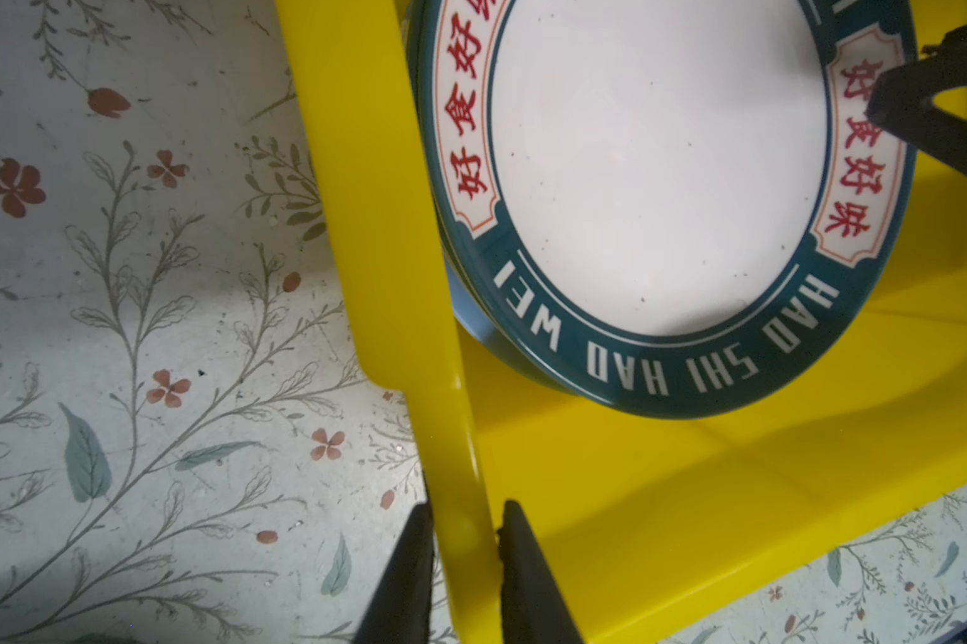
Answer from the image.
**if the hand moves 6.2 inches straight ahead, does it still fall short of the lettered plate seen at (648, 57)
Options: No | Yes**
No

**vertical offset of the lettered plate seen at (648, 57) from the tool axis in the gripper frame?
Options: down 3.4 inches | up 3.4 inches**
up 3.4 inches

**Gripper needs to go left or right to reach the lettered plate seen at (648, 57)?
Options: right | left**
right

